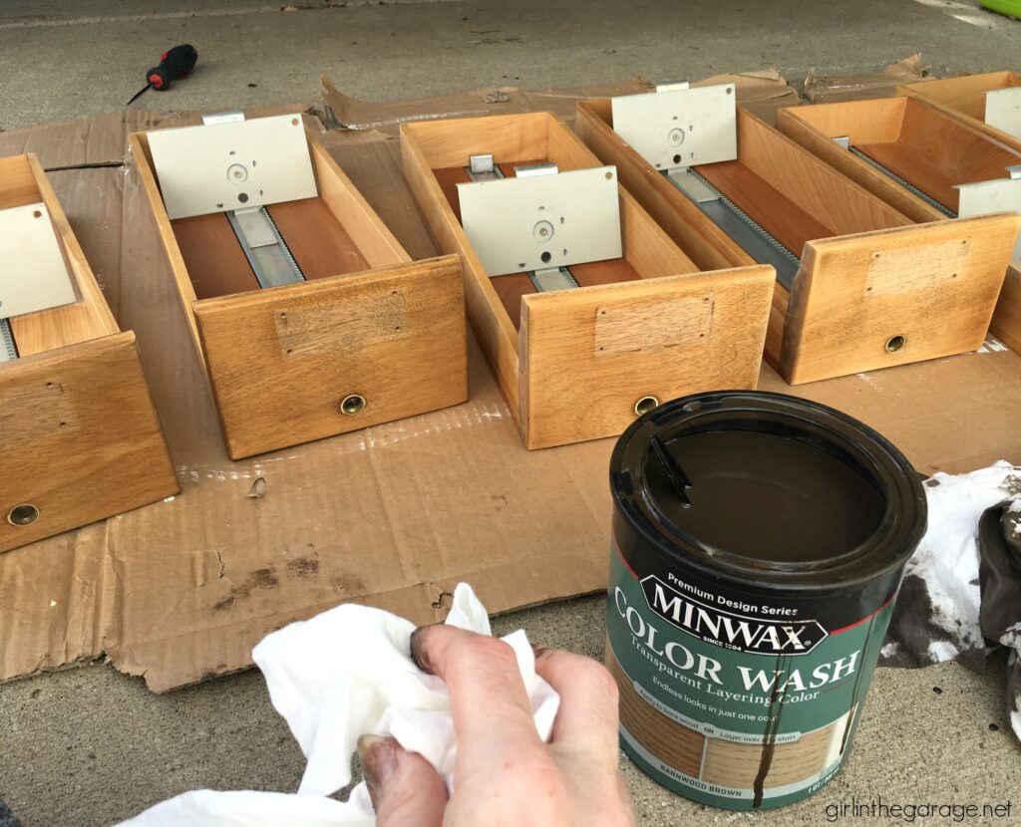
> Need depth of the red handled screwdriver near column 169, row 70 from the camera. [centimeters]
148.1 centimeters
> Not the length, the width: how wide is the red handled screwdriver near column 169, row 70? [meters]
0.029 meters
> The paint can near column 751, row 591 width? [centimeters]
11.3 centimeters
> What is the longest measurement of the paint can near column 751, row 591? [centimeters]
16.5 centimeters
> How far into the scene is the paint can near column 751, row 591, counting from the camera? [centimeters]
53.1 centimeters
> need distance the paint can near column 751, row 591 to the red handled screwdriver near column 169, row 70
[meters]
1.129 meters
